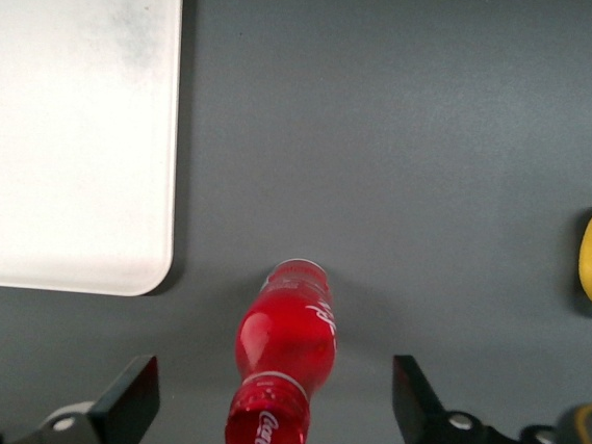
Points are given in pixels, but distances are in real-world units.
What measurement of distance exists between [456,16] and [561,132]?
116mm

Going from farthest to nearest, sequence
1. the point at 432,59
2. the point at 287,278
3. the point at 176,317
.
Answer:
the point at 176,317
the point at 432,59
the point at 287,278

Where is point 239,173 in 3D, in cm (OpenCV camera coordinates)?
(-4.3, -3.7, 30.6)

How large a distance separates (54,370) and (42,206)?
13.4cm

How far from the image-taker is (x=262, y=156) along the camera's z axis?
0.304 metres

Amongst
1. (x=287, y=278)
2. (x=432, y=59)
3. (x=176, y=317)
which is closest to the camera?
(x=287, y=278)

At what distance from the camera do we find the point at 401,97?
0.297 m

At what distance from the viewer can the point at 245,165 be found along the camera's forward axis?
1.001ft

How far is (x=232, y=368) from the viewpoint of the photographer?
1.044ft

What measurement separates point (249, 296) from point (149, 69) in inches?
7.44

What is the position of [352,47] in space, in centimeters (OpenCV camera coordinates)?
(4.1, -12.9, 29.5)

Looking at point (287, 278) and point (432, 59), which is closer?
point (287, 278)

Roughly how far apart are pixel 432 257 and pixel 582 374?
151 millimetres

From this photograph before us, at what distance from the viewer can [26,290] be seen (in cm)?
31.9

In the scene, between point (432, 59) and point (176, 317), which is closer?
point (432, 59)

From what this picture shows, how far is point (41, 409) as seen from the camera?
0.326 metres

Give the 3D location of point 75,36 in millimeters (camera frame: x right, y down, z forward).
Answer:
(-166, -140, 301)

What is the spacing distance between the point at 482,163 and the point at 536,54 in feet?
0.287

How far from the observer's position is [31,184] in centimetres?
31.1

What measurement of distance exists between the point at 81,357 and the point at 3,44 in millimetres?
250

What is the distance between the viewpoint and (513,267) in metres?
0.304

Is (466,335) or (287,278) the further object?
(466,335)

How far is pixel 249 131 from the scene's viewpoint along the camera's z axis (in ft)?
0.994
